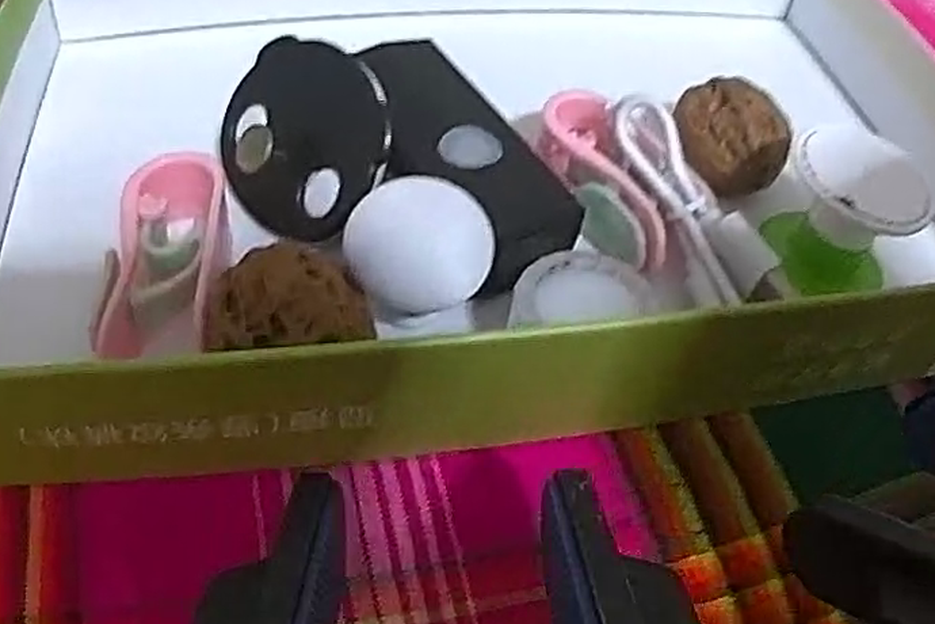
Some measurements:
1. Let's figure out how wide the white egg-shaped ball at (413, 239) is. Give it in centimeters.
2.5 cm
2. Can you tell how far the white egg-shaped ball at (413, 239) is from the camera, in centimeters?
14.3 cm
